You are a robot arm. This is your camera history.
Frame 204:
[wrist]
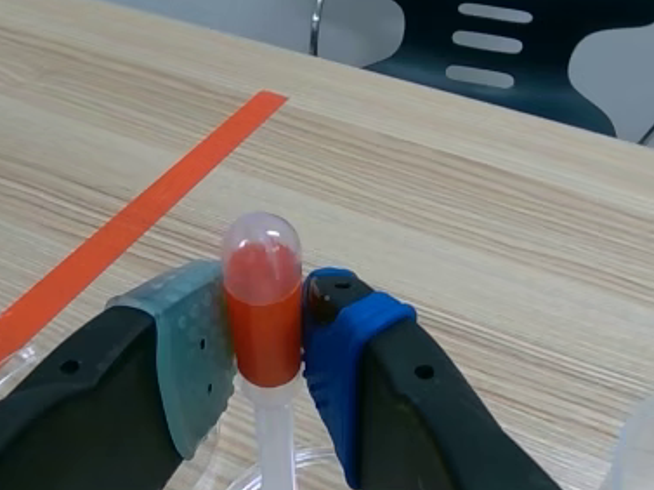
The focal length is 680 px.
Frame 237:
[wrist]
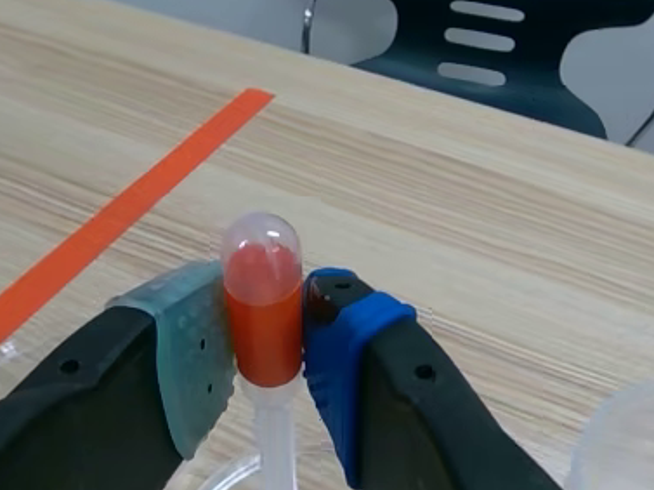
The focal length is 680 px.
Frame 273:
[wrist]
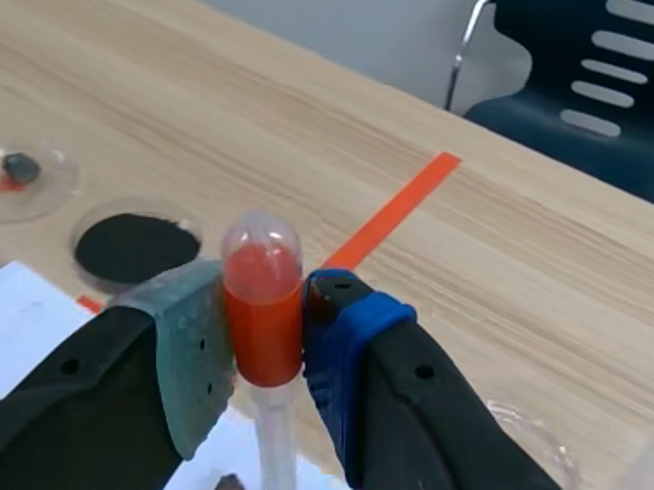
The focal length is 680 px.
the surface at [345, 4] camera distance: 125 cm
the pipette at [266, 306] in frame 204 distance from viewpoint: 11 cm
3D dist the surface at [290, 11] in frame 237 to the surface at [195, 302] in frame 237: 109 cm
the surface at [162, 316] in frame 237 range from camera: 10 cm
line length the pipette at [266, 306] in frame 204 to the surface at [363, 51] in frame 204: 111 cm
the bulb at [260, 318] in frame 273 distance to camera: 11 cm
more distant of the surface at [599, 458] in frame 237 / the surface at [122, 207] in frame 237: the surface at [122, 207] in frame 237
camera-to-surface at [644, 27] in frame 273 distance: 109 cm
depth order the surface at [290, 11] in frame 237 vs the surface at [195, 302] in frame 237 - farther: the surface at [290, 11] in frame 237
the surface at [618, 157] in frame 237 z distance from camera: 42 cm
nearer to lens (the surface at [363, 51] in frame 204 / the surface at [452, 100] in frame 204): the surface at [452, 100] in frame 204
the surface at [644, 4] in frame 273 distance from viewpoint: 107 cm
